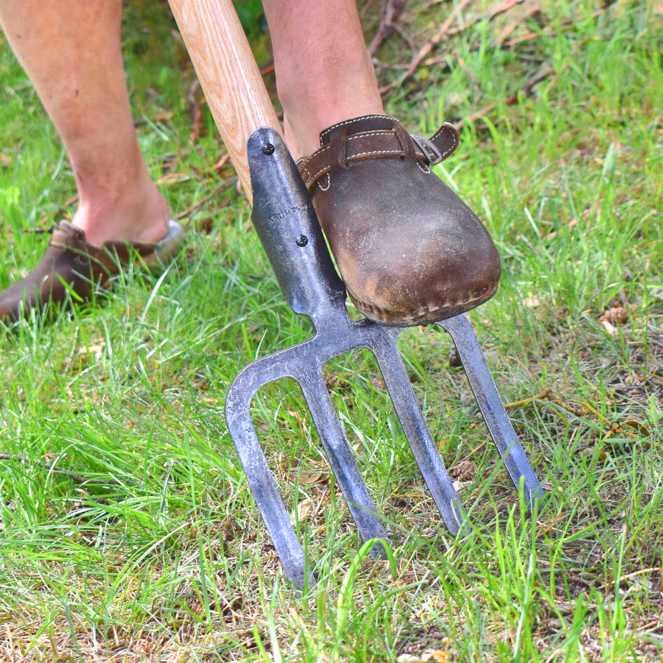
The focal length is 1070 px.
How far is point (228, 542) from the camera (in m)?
0.78
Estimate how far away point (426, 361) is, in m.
0.92
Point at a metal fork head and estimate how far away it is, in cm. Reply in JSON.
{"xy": [335, 340], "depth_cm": 76.3}
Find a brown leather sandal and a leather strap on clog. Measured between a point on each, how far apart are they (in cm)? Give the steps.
Brown leather sandal: pixel (399, 222), depth ≈ 76.0 cm
Leather strap on clog: pixel (375, 148), depth ≈ 80.1 cm
Offset in the image plane ≈ 6.2 cm
Depth offset = 80.1 - 76.0 = 4.1 cm
Distance = √(offset in the image plane² + depth offset²) = √(6.2² + 4.1²) = 7.4 cm
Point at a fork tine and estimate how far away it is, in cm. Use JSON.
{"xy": [263, 472], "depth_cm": 73.0}
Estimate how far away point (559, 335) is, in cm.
92.0
